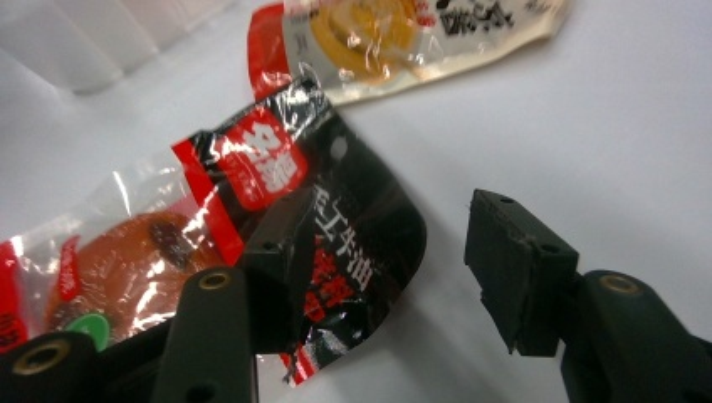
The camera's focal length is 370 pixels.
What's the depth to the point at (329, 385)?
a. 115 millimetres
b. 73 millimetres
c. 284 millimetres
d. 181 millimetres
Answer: a
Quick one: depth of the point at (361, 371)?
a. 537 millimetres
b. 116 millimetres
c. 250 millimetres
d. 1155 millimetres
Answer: b
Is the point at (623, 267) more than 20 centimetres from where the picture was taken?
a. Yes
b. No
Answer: b
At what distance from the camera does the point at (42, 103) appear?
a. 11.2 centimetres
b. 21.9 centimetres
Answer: b
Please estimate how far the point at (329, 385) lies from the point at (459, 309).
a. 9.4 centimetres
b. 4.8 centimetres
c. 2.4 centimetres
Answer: b
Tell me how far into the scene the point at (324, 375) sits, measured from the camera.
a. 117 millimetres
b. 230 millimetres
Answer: a
